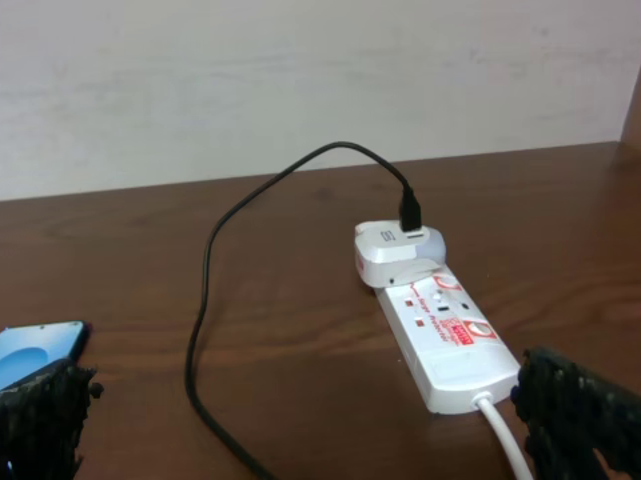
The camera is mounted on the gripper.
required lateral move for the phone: Left
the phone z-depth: 33.9 centimetres
